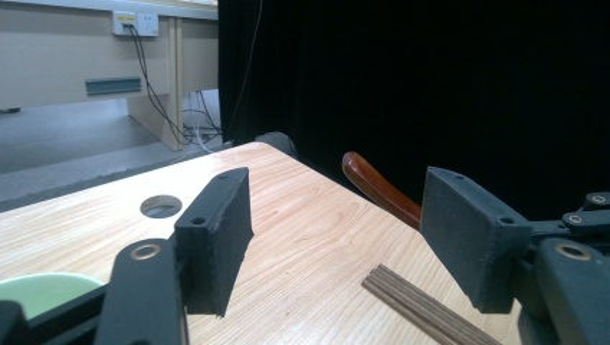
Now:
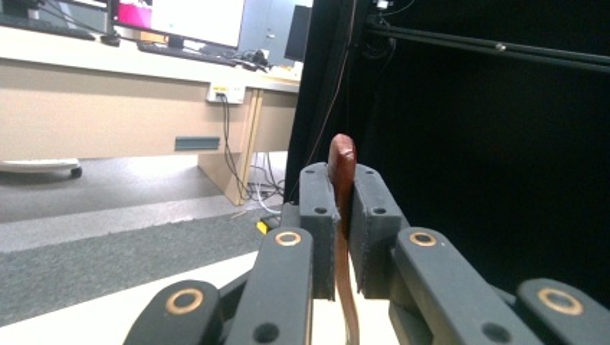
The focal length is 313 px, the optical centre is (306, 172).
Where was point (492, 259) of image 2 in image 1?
[422, 169]
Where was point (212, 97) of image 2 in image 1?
[118, 29]
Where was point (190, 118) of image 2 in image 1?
[96, 56]
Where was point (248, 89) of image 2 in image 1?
[162, 18]
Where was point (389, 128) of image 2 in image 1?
[320, 51]
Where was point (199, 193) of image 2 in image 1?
[132, 143]
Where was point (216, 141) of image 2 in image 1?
[137, 82]
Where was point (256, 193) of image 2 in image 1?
[196, 136]
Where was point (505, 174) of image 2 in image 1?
[430, 85]
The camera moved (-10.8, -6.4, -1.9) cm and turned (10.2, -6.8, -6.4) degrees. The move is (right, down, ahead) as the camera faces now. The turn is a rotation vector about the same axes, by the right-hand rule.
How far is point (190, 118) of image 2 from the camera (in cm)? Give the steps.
In image 1: (96, 56)
Lens distortion: small
Corrected for the turn = (96, 56) rotated by (-10.2, 6.8, 6.4) degrees = (164, 103)
Disparity in x = 164 - 190 = -26 px
Pixels from centre = 164 - 306 = -142 px
Depth = (focal length · move right - pixels from centre · move ahead) / disparity = (313 · (-10.8) - (-142) · (-1.9)) / (-26) = (-3380.4 - 269.8) / (-26) = -3650.2 / (-26) = 140.4 cm
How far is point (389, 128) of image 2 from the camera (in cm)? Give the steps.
In image 1: (320, 51)
Lens distortion: small
Corrected for the turn = (320, 51) rotated by (-10.2, 6.8, 6.4) degrees = (366, 114)
Disparity in x = 366 - 389 = -23 px
Pixels from centre = 366 - 306 = 60 px
Depth = (focal length · move right - pixels from centre · move ahead) / disparity = (313 · (-10.8) - 60 · (-1.9)) / (-23) = (-3380.4 - (-114)) / (-23) = -3266.4 / (-23) = 142.0 cm
